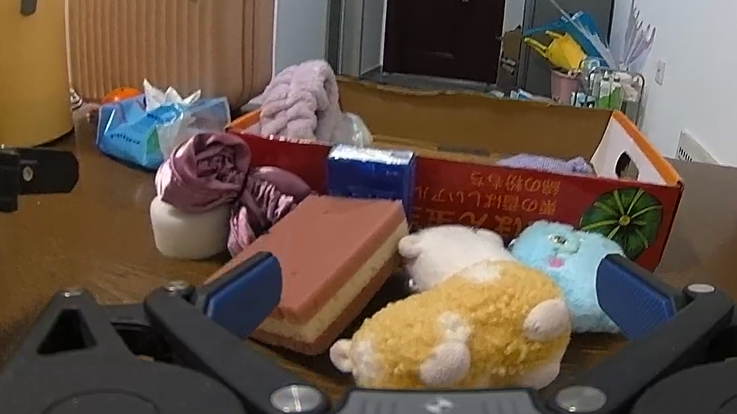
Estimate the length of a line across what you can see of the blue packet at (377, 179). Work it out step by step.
True size ≈ 5.5 cm
Edges: (327, 175), (413, 182)
Size in the image = √((413 − 327)² + (182 − 175)²) = 86 px
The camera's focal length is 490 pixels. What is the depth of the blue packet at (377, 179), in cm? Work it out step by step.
Distance from the camera = focal length × true size ÷ size in the image = 490 × 5.5 ÷ 86 = 31.3 cm
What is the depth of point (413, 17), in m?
4.878
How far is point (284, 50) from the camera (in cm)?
294.5
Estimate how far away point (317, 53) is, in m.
3.512
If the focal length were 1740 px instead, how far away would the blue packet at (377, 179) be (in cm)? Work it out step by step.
Distance from the camera = focal length × true size ÷ size in the image = 1740 × 5.5 ÷ 86 = 111.3 cm
